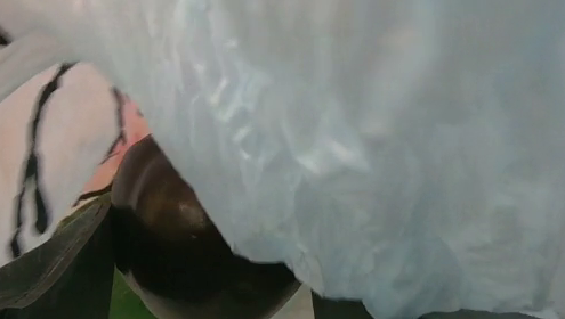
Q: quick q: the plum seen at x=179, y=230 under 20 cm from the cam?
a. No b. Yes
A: b. Yes
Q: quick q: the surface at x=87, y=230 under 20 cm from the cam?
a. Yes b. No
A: a. Yes
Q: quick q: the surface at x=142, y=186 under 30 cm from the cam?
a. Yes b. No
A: a. Yes
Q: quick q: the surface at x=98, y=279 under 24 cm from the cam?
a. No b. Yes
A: b. Yes
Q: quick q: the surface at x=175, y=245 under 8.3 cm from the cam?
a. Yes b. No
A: b. No
